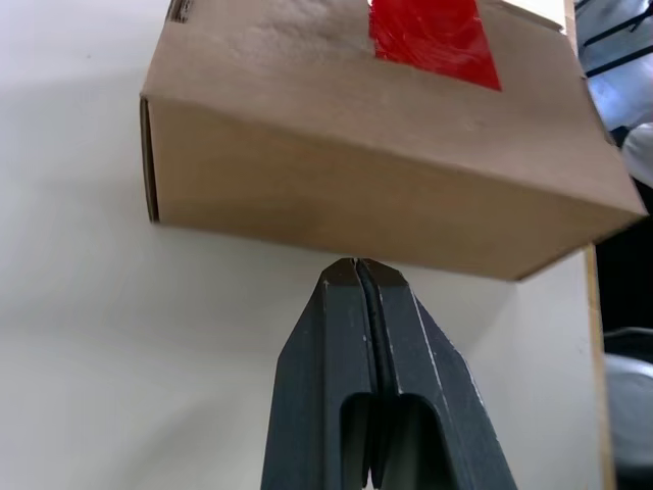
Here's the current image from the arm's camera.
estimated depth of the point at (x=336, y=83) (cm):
11.6
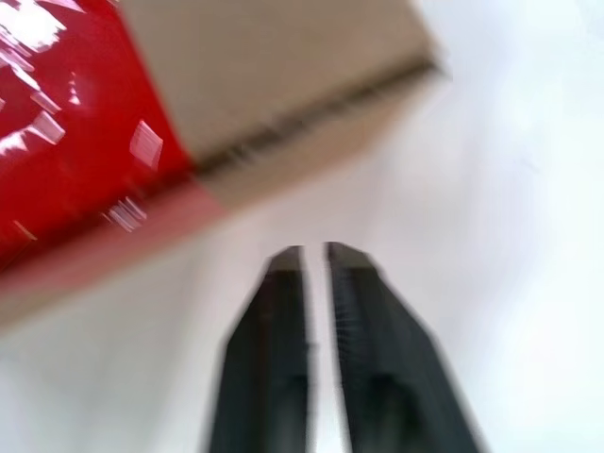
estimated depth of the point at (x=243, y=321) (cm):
7.0
